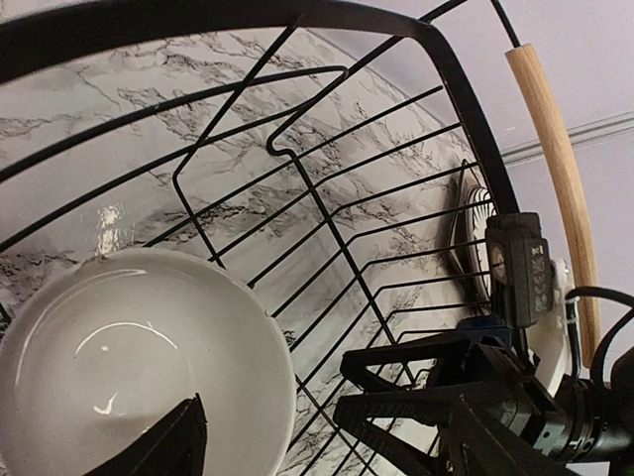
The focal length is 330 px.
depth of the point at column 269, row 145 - 25.9 centimetres.
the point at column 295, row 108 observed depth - 28.3 centimetres.
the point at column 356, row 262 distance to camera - 30.7 centimetres.
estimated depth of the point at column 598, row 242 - 52.0 centimetres.
